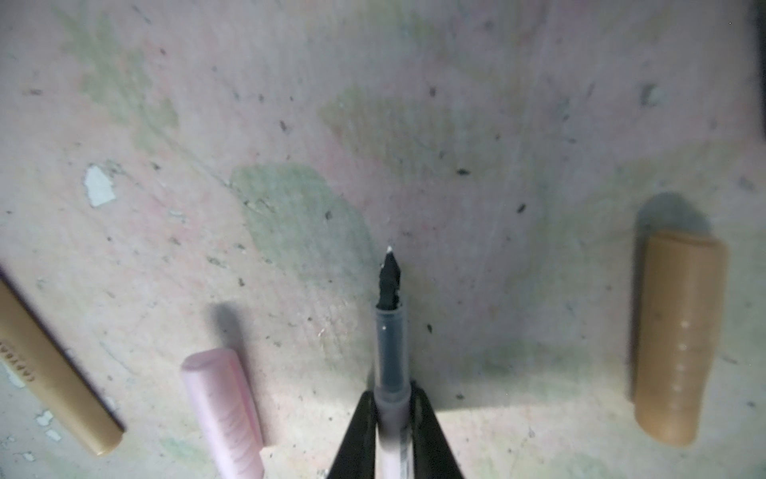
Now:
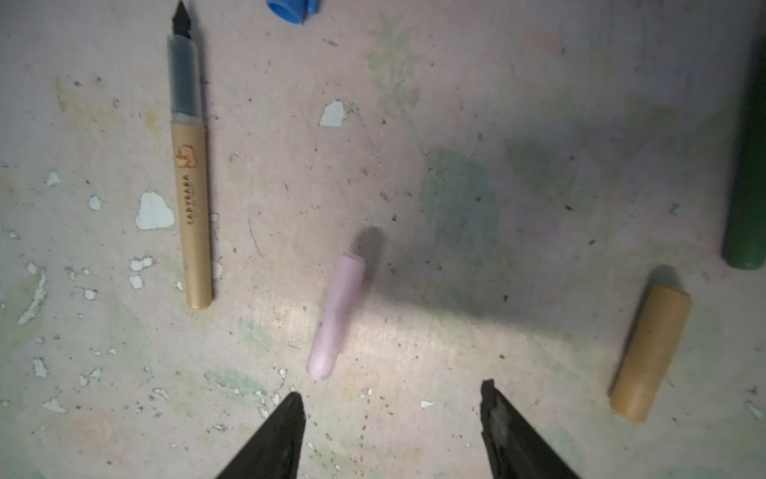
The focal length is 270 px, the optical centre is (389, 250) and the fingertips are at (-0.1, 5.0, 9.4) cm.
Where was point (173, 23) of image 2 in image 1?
out of view
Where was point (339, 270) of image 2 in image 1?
[190, 387]
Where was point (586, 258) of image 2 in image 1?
[523, 233]
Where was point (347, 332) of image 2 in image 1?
[267, 423]
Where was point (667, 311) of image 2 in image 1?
[682, 280]
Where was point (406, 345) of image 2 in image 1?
[338, 417]
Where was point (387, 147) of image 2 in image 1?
[179, 197]
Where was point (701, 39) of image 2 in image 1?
out of view
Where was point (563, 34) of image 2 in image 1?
out of view
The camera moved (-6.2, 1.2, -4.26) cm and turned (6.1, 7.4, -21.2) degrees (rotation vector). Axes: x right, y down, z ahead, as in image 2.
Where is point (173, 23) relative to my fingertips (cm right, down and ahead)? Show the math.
Same point in image 1: out of view, so can't triangulate
Estimated depth ≈ 10.8 cm
Right of the camera ≈ -8.6 cm
Down from the camera ≈ -8.5 cm
Offset = (right, down, depth) - fingertips = (-8.6, -8.5, 10.8) - (-0.1, 5.0, 9.4) = (-8.5, -13.5, 1.4) cm
Between the fingers? no
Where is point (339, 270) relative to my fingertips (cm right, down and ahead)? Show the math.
Same point in image 1: (190, 387)
Lens distortion: small
Without the rotation = (190, 387) rotated by (-6.1, -7.4, 21.2) degrees = (67, 340)
Shift in x = 67 - 339 = -272 px
Pixels from centre = 67 - 389 = -322 px
Depth = (focal length × move right - pixels from centre × move ahead) / shift = (270 × (-6.2) - (-322) × (-4.26)) / (-272) = (-1674 - 1371.72) / (-272) = -3045.72 / (-272) = 11.2 cm
Right of the camera = (x - centre x) × depth / focal length = (339 - 389) × 11.2 / 270 = -2.1 cm
Down from the camera = (y - centre y) × depth / focal length = (270 - 250) × 11.2 / 270 = 0.8 cm
Offset = (right, down, depth) - fingertips = (-2.1, 0.8, 11.2) - (-0.1, 5.0, 9.4) = (-2.0, -4.2, 1.8) cm
Between the fingers? no
